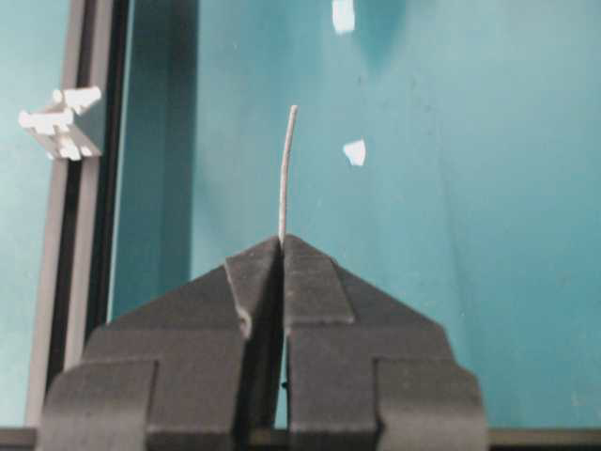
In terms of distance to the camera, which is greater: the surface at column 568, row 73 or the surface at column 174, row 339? the surface at column 568, row 73
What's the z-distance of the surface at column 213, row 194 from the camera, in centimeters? 26.8cm
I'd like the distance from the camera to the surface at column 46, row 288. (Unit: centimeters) 22.3cm
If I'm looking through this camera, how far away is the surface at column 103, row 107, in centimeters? 24.1cm
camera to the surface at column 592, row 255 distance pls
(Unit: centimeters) 24.6cm
